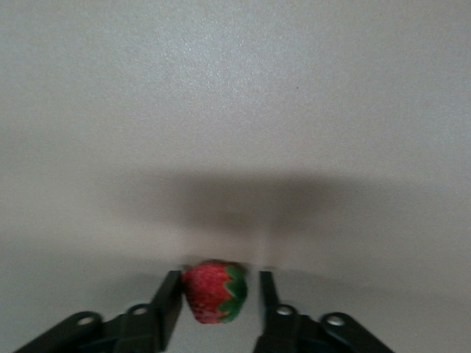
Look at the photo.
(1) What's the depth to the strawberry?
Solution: The strawberry sits about 149mm away.
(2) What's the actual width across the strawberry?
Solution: Approximately 33mm.
